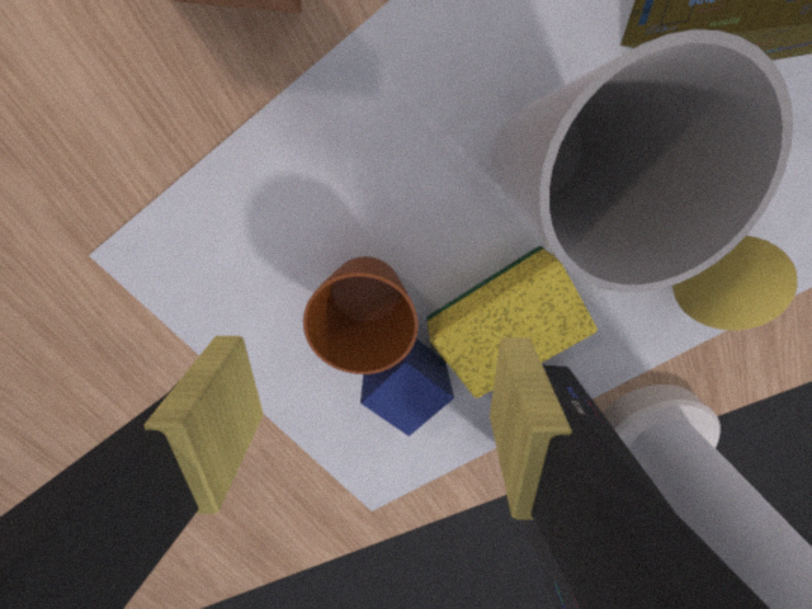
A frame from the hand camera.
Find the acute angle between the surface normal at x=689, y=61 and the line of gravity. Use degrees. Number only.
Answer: 84
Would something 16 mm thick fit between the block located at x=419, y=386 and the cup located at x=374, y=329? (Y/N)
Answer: N.
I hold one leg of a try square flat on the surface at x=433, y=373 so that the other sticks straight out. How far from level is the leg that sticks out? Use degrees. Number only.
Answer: 1
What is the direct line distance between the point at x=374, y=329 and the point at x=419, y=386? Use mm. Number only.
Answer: 46
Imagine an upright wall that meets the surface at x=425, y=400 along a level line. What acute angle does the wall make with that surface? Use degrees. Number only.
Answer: 90
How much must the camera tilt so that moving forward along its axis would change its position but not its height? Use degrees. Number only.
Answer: 65
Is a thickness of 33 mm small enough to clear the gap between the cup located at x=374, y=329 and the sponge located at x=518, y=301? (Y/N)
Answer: N.
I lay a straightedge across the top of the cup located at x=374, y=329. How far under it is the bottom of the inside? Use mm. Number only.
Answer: 47
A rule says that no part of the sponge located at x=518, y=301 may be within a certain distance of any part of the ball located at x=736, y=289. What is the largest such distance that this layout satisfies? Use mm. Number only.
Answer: 52
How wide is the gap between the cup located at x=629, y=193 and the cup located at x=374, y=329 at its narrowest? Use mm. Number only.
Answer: 68
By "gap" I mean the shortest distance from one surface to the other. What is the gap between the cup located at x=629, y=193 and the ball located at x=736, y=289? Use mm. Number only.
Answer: 78
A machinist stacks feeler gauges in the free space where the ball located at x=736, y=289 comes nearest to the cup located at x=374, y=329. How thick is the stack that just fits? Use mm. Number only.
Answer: 162
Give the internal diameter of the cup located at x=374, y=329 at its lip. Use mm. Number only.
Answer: 58
